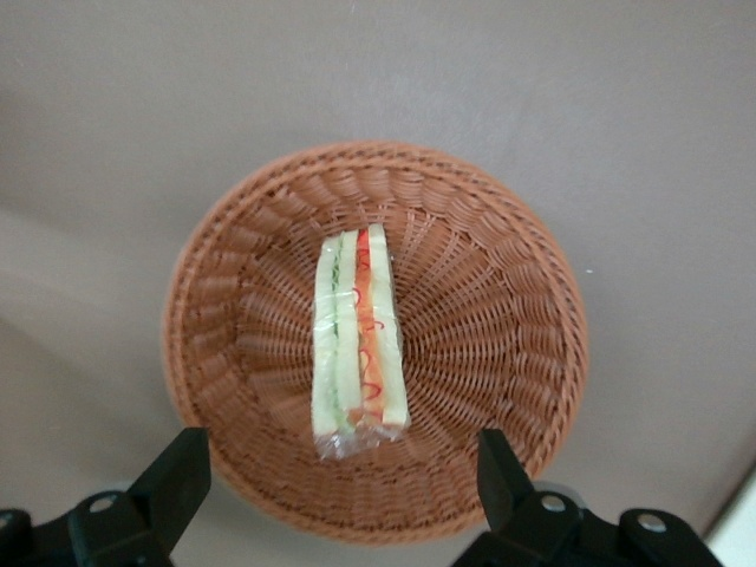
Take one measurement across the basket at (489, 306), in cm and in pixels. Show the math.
Actual span ~ 28.7 cm
Opposite edges: (216, 469), (531, 212)
Span in the image = sqrt((531 - 216)**2 + (469 - 212)**2) = 407 px
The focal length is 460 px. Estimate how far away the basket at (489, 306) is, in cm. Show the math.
Depth = focal length * actual span / span in the image = 460 * 28.7 / 407 = 32.4 cm
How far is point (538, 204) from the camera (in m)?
0.333
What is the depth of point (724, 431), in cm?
35.9
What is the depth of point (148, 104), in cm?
34.3
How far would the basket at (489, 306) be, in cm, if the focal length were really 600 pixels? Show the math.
Depth = focal length * actual span / span in the image = 600 * 28.7 / 407 = 42.3 cm
